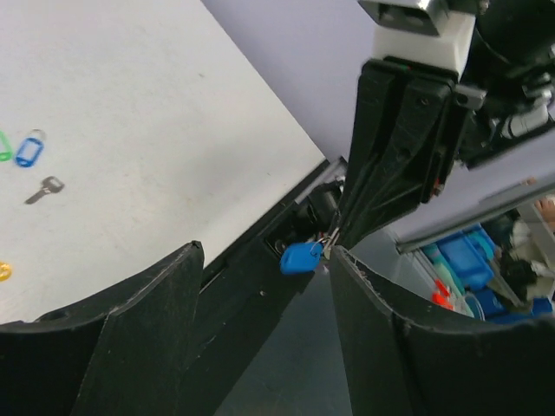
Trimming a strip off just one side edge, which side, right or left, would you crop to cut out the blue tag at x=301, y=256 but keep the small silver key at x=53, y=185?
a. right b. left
a. right
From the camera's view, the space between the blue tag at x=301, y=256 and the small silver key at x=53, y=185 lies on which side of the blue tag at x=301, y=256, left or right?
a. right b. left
b. left
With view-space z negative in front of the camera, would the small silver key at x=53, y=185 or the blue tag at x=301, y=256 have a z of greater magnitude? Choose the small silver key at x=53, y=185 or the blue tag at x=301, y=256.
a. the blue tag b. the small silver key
b. the small silver key
